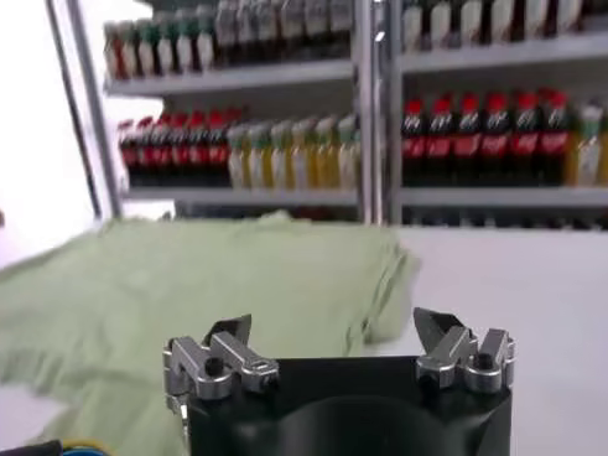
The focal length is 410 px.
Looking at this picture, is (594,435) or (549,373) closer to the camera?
(594,435)

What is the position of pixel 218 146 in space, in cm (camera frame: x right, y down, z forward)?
(-18.3, -17.5, 89.9)

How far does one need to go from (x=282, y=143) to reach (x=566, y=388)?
2.216ft

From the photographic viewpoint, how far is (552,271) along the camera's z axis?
38.9 cm

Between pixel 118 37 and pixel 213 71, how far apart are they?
0.23 metres

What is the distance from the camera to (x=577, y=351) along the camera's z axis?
0.28m

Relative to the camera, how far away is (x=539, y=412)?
0.778ft

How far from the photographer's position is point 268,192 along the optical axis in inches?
32.89

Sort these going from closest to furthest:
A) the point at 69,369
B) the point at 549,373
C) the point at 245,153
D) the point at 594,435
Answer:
the point at 594,435, the point at 549,373, the point at 69,369, the point at 245,153

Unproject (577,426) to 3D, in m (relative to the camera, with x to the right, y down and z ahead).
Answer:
(0.158, 0.115, 0.226)

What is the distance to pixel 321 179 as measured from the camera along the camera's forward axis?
795 millimetres

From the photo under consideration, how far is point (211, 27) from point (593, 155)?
0.76 meters

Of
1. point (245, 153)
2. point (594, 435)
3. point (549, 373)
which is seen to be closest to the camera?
point (594, 435)

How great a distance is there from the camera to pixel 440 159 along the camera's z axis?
746 millimetres

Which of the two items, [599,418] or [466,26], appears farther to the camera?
[466,26]

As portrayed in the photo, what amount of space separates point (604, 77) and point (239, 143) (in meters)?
0.75

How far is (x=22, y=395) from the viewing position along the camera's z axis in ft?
0.95

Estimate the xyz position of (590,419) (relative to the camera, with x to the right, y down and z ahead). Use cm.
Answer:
(16.8, 11.2, 22.9)

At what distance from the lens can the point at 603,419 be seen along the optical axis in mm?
228

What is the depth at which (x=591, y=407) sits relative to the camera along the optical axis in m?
0.24

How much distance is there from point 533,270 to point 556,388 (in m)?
0.17

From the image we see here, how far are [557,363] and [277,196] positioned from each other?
0.62 metres
